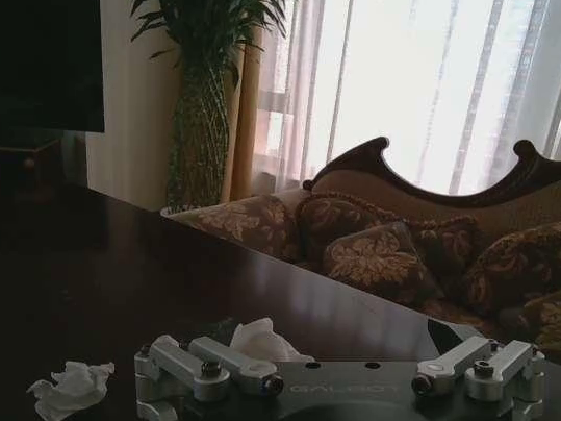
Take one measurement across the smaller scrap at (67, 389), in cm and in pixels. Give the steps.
Real size: about 6.1 cm
Edges: (34, 405), (114, 367)
Size in pixels = sqrt((114 - 34)^2 + (405 - 367)^2) = 89 px
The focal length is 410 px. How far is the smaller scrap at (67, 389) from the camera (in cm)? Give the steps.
Depth = focal length * real size / size in pixels = 410 * 6.1 / 89 = 28.1 cm
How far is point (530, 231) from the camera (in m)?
1.263
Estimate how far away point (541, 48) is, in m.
1.792
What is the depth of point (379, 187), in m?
1.672
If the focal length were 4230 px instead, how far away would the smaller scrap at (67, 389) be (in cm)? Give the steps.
Depth = focal length * real size / size in pixels = 4230 * 6.1 / 89 = 289.9 cm
